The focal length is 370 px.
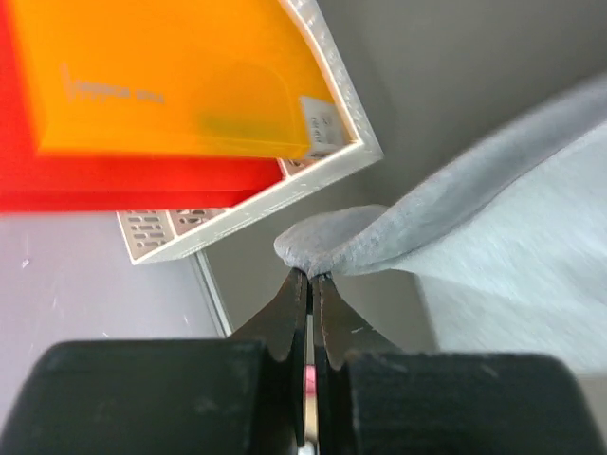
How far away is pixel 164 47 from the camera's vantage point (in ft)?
0.811

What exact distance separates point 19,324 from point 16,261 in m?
0.065

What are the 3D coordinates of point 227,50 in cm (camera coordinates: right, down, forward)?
(-6.4, -14.0, 29.0)

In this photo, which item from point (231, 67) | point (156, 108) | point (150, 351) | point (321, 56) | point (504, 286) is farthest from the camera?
point (321, 56)

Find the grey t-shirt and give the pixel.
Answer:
(493,218)

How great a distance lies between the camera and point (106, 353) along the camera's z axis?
0.034 m

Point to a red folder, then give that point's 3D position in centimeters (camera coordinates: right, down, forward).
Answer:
(113,180), at (-14.7, -3.6, 27.8)

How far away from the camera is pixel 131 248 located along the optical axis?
1.537 ft

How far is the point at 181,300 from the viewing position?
540 mm

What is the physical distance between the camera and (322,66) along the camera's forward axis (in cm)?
36.9

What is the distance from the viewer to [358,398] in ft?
0.106

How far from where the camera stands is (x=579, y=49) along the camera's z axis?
1.150ft

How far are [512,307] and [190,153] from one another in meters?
0.303

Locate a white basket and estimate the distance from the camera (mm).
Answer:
(332, 166), 383 mm

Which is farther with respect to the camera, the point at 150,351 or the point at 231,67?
the point at 231,67

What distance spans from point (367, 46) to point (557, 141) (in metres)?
0.241

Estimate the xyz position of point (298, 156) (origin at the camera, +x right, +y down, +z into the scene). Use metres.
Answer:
(-0.010, -0.068, 0.356)

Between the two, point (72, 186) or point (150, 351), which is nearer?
point (150, 351)

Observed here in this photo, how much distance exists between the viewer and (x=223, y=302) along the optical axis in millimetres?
526

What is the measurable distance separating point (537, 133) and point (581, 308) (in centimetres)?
15.5

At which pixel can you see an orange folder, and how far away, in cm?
(161,76), 24.1 cm
